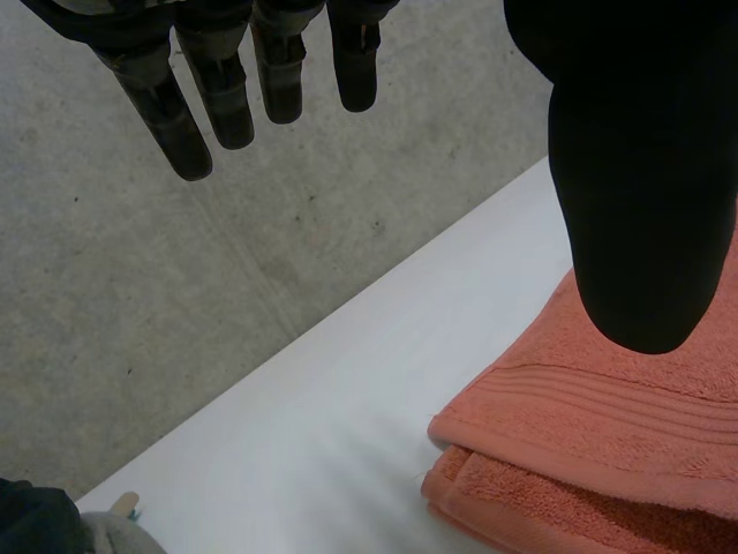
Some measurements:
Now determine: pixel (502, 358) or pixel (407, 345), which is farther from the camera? The farther one is pixel (407, 345).
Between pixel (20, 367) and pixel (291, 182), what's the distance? Best guess: 41.9 centimeters.
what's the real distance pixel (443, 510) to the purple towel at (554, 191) I can't see the purple towel here.
